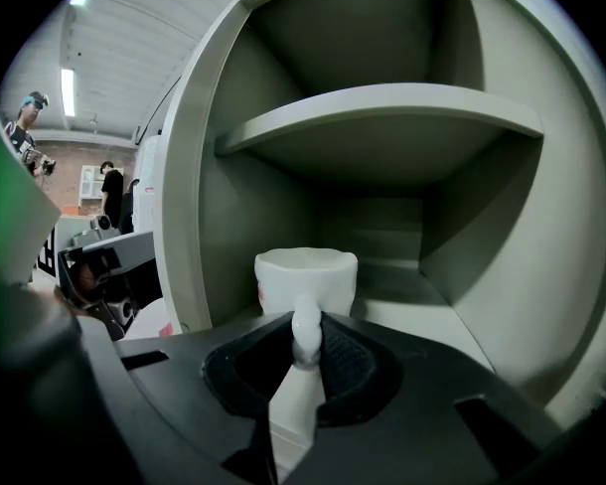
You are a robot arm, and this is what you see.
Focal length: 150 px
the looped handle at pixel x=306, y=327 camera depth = 10 centimeters
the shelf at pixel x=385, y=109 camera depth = 8 centimeters
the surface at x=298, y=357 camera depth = 10 centimeters
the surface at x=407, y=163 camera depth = 18 centimeters
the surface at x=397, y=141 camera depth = 13 centimeters
